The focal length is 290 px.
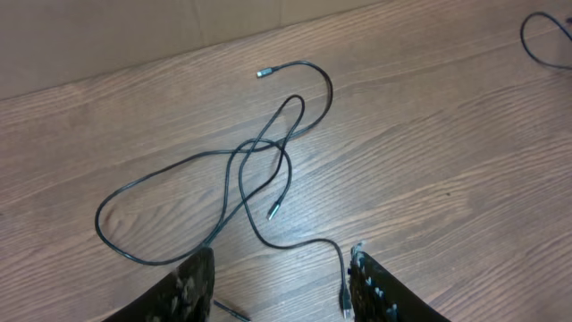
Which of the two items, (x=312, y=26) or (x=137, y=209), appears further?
(x=312, y=26)

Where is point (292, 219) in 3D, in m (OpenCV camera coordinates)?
(0.009, 0.095, 0.474)

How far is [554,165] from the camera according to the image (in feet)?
1.783

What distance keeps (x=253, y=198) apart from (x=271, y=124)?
0.432 ft

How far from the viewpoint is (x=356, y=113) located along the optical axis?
0.531 m

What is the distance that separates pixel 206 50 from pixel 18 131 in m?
0.334

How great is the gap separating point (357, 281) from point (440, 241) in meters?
0.474

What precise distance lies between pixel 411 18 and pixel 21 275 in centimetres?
81.1

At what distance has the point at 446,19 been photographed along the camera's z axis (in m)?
0.604

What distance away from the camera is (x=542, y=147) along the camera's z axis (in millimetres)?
551

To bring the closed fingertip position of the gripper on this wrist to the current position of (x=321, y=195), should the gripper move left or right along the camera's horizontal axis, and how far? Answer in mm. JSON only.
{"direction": "right", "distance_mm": 58}

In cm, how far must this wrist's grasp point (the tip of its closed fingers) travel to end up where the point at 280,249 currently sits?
38.1

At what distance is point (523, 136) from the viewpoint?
1.812 ft

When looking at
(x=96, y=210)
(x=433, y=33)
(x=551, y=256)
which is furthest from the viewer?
(x=433, y=33)

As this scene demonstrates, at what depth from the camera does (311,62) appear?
21.58 inches

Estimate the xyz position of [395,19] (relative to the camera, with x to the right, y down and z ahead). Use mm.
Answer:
(223, -292, 592)

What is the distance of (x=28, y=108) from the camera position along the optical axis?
18.83 inches

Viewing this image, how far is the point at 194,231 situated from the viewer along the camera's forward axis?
1.495 ft

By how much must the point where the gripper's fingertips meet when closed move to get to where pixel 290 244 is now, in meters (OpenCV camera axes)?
(0.007, 0.099, 0.369)

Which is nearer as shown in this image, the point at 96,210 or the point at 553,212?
the point at 96,210

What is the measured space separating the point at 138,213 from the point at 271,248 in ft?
0.711

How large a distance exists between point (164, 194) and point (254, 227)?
15.3cm

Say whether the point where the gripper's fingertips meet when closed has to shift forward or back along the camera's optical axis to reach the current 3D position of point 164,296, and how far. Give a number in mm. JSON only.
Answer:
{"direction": "back", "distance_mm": 33}

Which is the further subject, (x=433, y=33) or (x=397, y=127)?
(x=433, y=33)

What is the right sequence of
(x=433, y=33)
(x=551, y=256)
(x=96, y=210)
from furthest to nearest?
(x=433, y=33) > (x=551, y=256) > (x=96, y=210)

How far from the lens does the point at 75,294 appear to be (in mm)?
419

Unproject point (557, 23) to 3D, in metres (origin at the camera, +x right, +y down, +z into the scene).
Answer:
(0.590, -0.301, 0.630)
